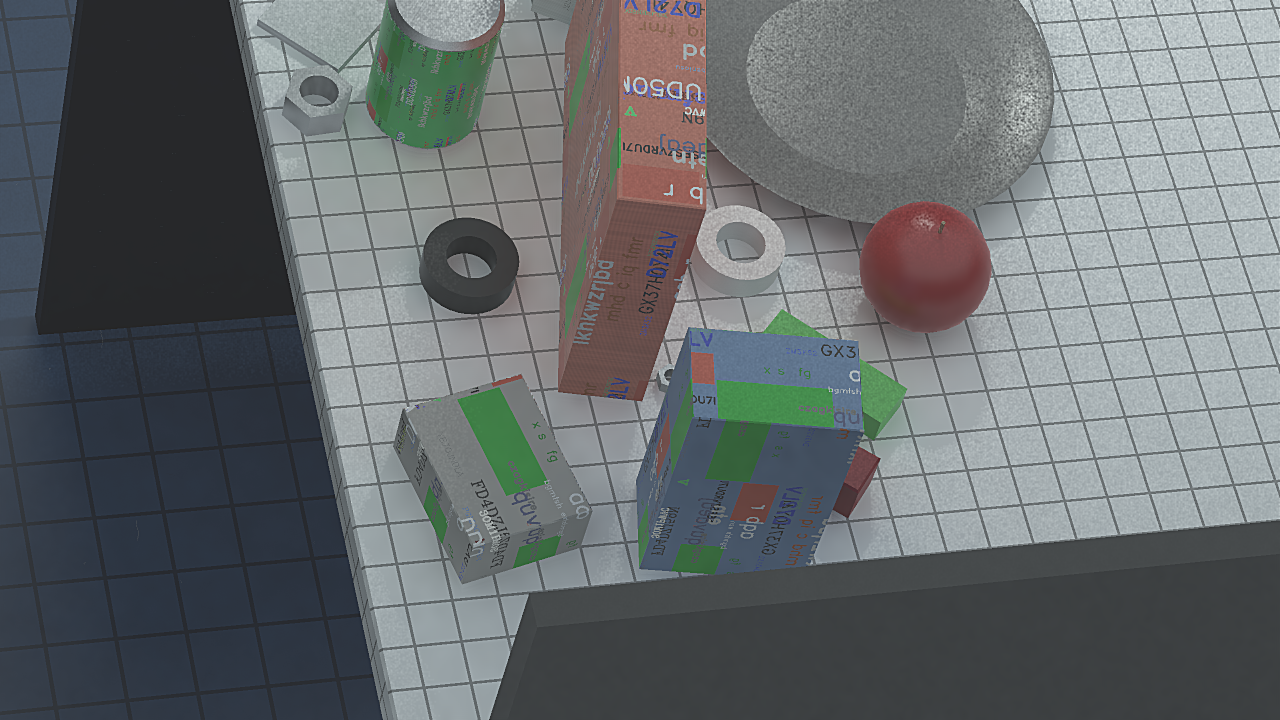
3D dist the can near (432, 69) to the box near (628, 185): 23 cm
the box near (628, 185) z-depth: 266 cm
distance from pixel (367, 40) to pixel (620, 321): 31 cm
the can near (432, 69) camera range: 283 cm
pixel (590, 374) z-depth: 280 cm
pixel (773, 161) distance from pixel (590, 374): 22 cm
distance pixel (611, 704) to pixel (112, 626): 140 cm
